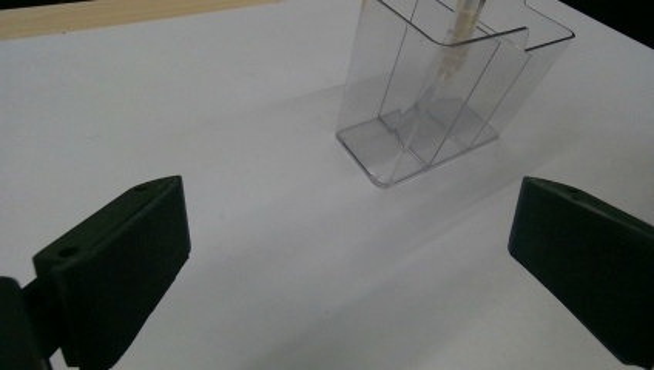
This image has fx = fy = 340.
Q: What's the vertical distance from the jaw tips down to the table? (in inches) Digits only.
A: 3.2
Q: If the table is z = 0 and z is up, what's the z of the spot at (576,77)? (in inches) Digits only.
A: 0.0
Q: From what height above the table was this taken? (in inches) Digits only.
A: 6.7
